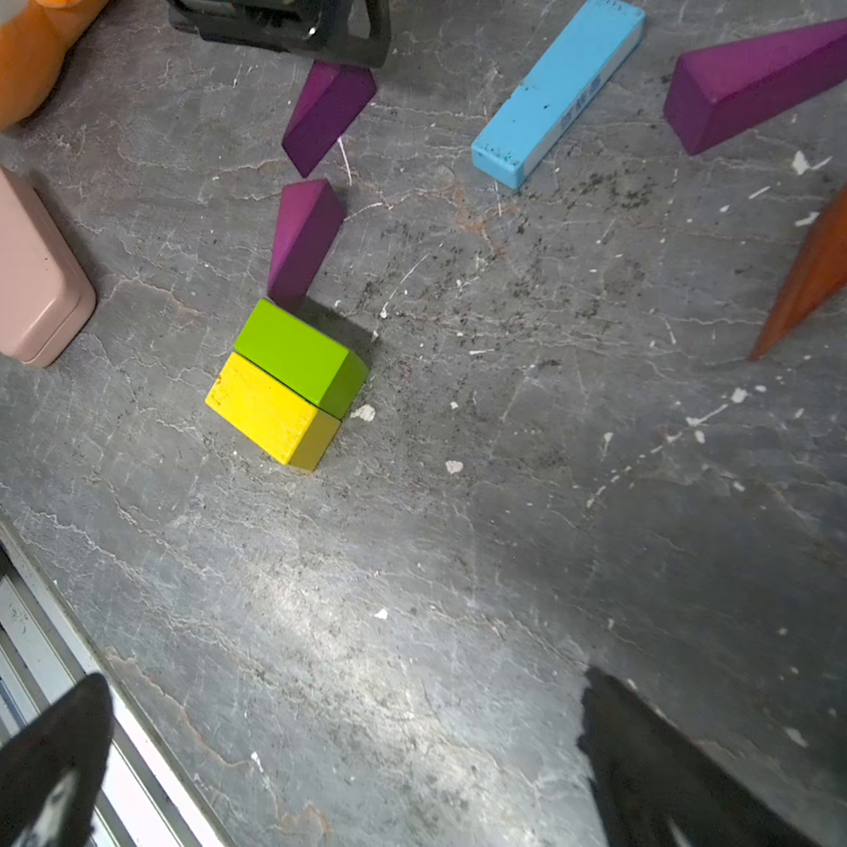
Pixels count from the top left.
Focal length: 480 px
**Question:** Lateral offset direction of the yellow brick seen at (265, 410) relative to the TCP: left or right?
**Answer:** Pretty sure it's left.

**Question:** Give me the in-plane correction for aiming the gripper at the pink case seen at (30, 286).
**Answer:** 0.220m left and 0.023m up, then it's aligned.

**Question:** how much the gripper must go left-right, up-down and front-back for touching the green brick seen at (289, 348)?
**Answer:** 0.035m left, 0.015m up and 0.160m forward in the gripper frame.

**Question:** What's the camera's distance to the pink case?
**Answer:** 0.316m, roughly.

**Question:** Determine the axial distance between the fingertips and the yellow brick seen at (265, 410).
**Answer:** That'd be 0.145m.

